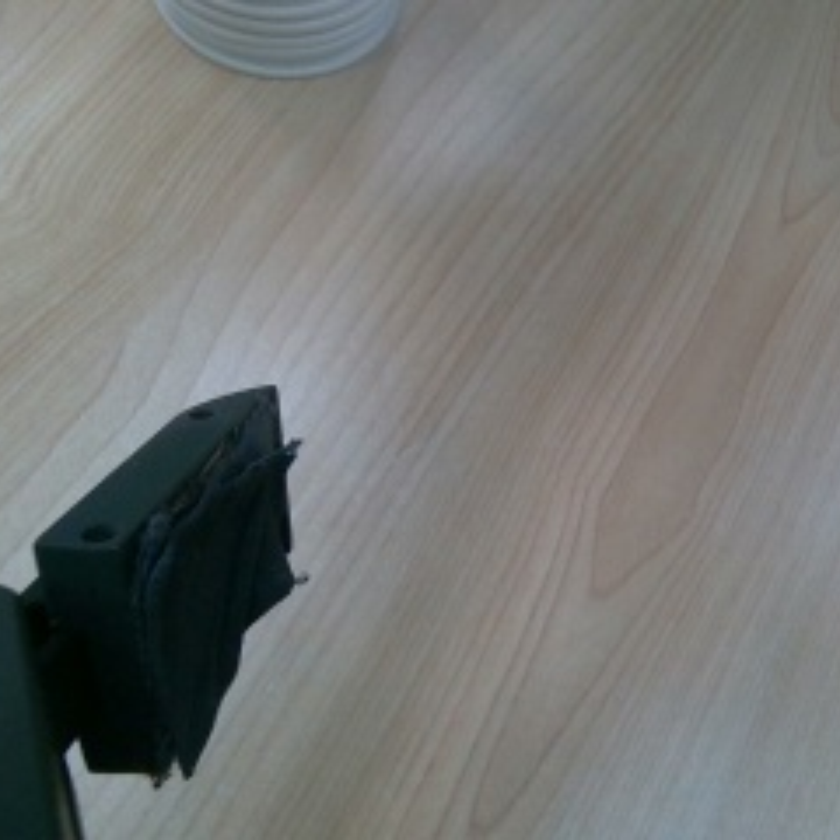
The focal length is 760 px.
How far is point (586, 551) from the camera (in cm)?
18.3
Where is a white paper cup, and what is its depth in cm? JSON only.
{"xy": [281, 40], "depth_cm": 20.0}
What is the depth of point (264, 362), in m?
0.185
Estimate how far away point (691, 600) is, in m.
0.183
